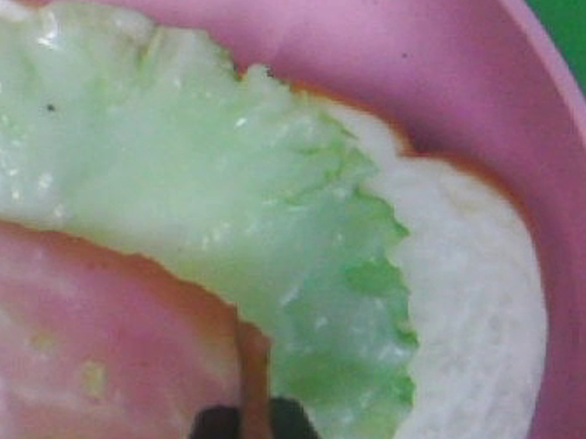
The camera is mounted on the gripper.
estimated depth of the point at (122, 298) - 13.4 cm
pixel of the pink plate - (583, 293)
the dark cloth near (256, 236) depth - not visible
